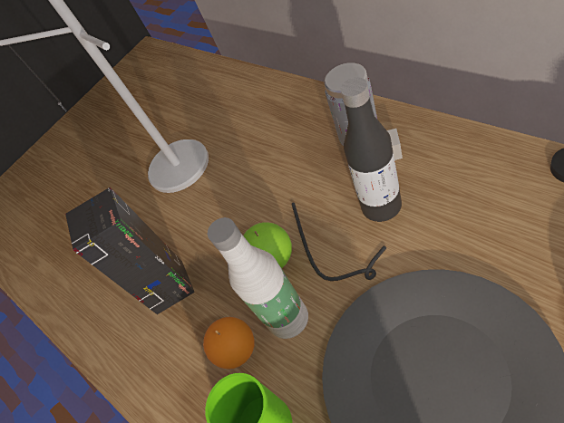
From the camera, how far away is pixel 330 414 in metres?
0.544

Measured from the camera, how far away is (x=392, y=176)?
24.78 inches

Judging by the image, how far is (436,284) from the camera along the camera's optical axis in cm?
60.0

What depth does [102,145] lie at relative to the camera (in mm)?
1017

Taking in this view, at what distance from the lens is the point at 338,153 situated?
2.615ft

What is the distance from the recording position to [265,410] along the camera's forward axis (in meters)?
0.490

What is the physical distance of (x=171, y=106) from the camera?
1019 millimetres

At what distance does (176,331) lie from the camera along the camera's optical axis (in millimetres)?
694

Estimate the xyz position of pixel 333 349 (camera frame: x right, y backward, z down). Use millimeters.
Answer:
(64, -589, 174)

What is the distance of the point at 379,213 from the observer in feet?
2.226

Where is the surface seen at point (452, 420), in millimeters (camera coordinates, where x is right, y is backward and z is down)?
(188, -516, 232)

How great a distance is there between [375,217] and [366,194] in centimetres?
5.7

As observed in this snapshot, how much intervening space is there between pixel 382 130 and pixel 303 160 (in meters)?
0.247

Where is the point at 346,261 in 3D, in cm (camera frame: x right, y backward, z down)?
(9.2, -67.5, 7.2)

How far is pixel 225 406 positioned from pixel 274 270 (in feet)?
0.573
